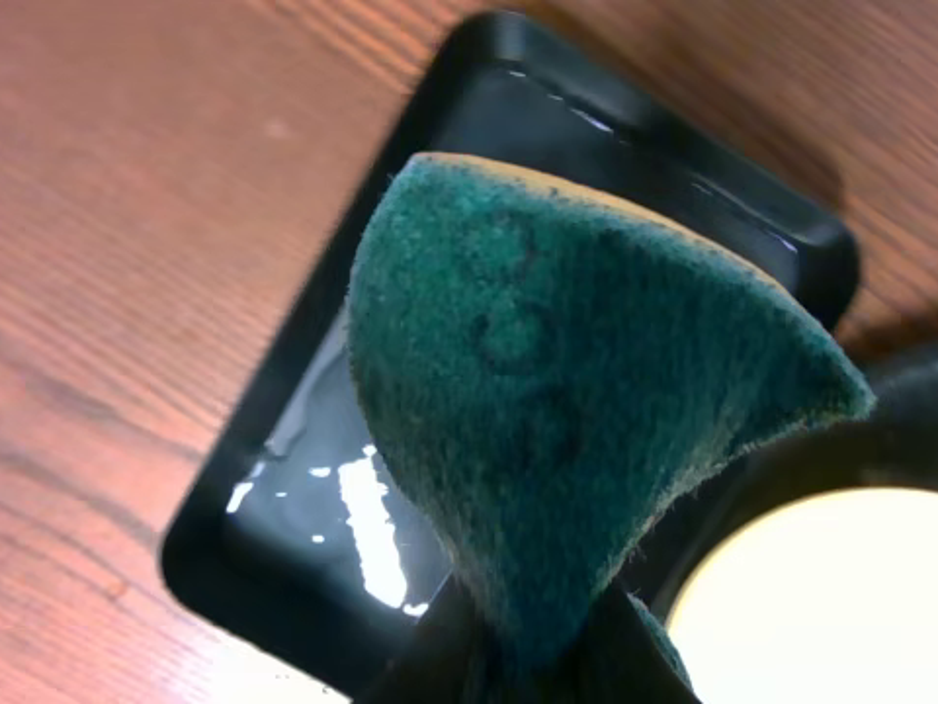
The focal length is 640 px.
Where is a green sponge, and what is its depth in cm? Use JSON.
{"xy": [589, 354], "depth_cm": 6.8}
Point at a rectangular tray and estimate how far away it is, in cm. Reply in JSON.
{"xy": [301, 556], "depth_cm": 29.6}
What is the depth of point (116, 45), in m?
0.273
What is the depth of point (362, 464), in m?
0.291
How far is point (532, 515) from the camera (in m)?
0.069
